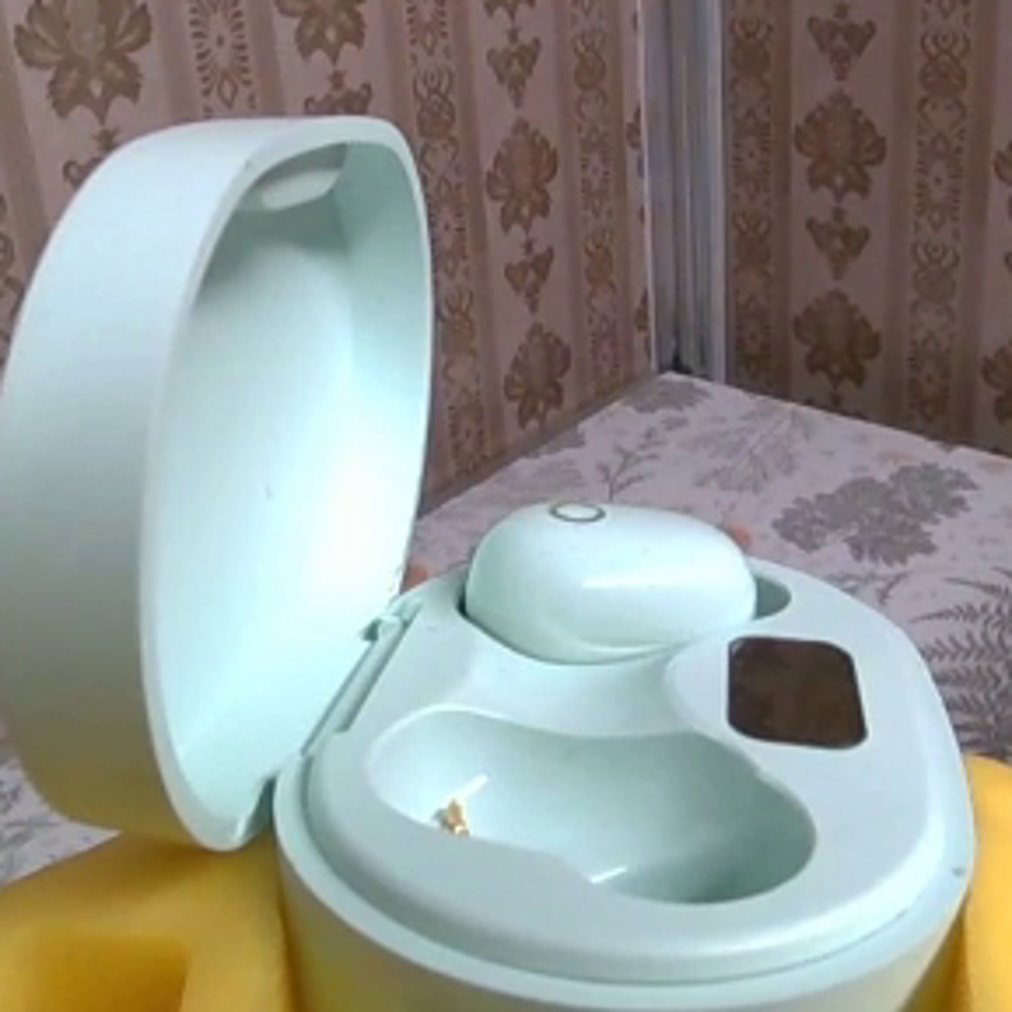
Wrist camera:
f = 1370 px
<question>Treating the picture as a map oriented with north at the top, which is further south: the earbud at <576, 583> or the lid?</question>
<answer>The earbud</answer>
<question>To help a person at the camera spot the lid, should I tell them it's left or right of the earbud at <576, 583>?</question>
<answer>Left</answer>
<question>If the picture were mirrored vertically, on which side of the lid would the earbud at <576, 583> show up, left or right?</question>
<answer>Right</answer>
